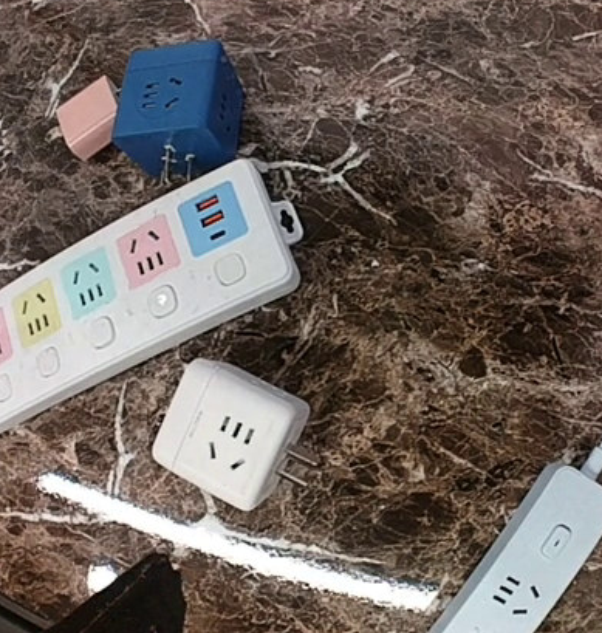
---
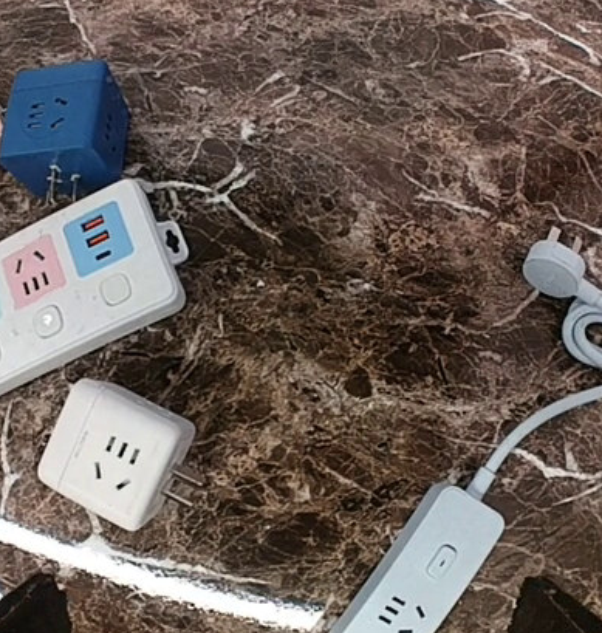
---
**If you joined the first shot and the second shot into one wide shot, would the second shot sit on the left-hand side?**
No

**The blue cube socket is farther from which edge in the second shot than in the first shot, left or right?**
Right

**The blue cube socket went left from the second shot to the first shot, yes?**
No

